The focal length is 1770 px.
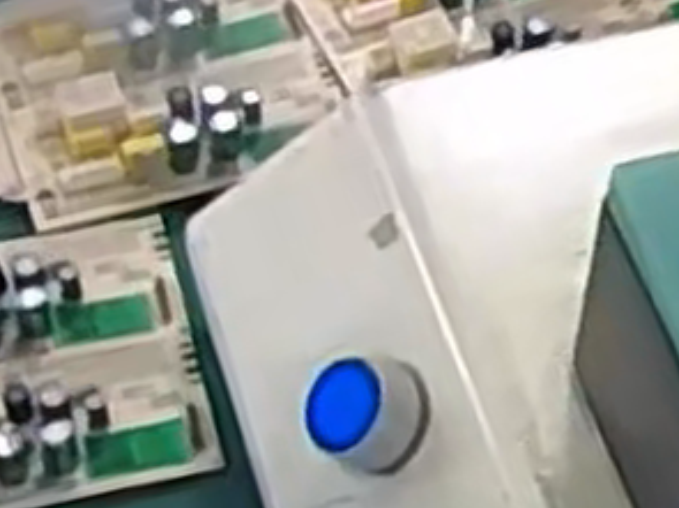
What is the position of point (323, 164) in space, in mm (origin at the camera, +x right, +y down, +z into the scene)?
(-4, -25, 502)

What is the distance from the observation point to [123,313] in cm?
54.7

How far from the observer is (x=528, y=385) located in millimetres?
443

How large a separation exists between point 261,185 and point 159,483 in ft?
0.299

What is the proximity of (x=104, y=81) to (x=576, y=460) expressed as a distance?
0.224 metres

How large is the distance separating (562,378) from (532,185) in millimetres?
62

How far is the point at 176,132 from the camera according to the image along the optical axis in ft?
1.874

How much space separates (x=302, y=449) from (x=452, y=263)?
0.064 meters

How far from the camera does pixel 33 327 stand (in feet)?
1.770

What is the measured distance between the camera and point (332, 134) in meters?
0.505

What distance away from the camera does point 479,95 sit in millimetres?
505

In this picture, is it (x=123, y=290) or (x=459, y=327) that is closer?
(x=459, y=327)

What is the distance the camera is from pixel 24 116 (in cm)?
58.5

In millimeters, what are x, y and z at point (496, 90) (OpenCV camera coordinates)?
(45, -47, 506)

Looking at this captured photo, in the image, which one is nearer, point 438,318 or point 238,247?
point 438,318

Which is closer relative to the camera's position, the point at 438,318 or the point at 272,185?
the point at 438,318

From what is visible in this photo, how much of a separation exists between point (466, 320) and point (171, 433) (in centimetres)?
11.0

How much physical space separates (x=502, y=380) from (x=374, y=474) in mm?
42

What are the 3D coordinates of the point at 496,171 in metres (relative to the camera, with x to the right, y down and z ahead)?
(0.043, -0.023, 0.489)

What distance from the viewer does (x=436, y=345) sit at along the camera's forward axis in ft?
1.498

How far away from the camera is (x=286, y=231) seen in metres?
0.500
